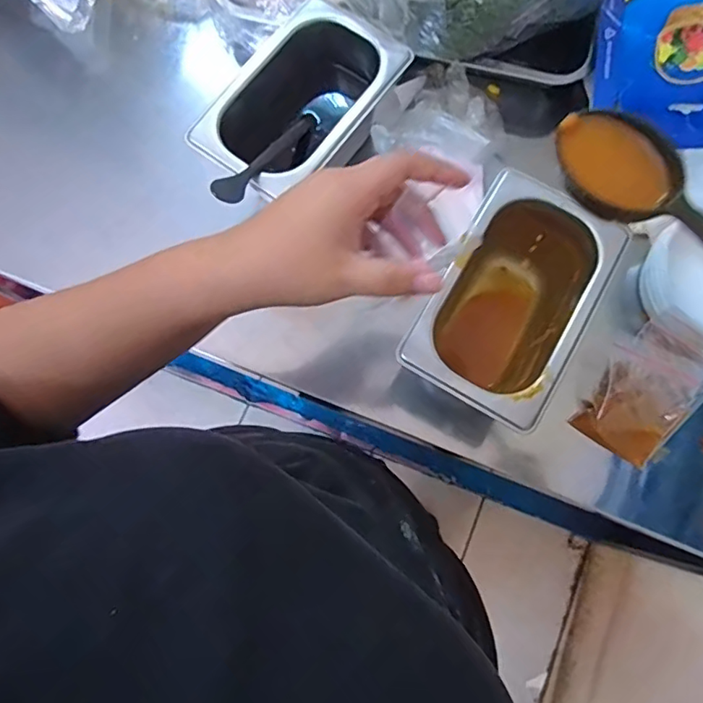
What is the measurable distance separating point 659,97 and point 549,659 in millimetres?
1131

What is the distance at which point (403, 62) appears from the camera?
1.466ft

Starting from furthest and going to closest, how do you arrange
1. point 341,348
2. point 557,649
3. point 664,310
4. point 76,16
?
point 557,649
point 341,348
point 76,16
point 664,310

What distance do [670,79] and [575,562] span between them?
1.040 m

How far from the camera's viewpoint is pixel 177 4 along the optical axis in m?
0.582

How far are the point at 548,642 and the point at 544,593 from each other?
0.312ft

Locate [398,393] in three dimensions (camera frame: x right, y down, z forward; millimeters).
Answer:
(51, 44, 586)

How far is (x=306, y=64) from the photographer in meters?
0.484

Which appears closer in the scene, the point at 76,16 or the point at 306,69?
the point at 306,69

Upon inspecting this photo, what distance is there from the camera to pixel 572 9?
46.9 centimetres

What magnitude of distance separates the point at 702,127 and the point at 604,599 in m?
0.908

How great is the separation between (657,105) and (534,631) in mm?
1129

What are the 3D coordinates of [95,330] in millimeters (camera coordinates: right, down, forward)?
(-142, -13, 303)

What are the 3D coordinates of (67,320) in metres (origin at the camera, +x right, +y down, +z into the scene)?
(-0.157, -0.018, 0.302)

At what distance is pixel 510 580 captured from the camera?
1230mm

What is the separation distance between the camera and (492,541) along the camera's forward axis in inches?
47.49

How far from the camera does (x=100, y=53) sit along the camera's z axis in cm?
59.0

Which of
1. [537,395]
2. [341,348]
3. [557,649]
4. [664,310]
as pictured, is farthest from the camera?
[557,649]

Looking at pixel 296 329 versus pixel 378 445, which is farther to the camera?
pixel 378 445

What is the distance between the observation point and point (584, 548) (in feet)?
3.934

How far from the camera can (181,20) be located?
0.587 metres

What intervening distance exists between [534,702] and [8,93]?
1387 millimetres

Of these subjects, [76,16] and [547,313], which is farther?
[76,16]
